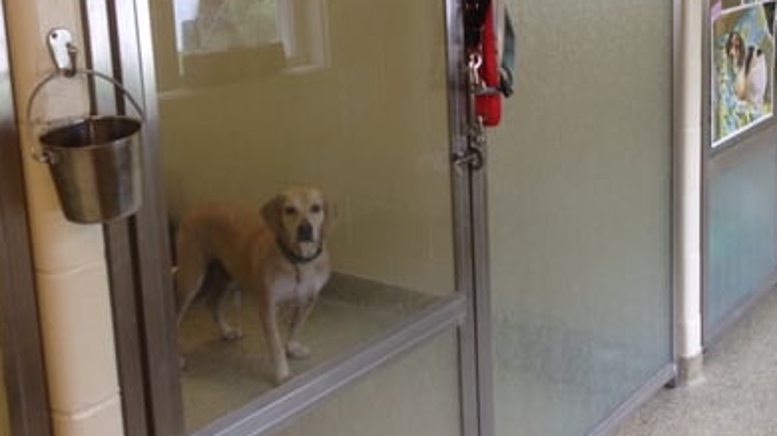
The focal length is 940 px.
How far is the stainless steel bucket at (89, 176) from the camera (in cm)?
115.2
